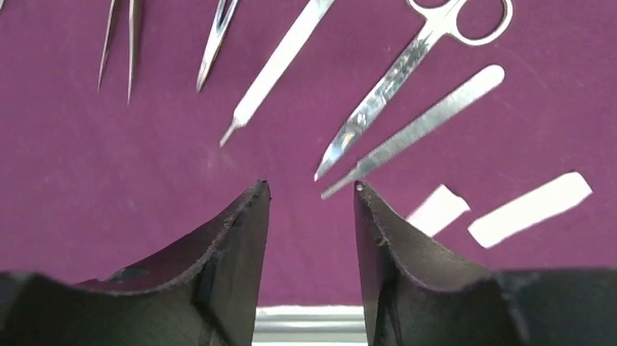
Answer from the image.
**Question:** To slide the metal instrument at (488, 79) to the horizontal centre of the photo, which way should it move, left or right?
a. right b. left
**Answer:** b.

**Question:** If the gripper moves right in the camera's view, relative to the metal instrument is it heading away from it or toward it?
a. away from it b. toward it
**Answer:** b.

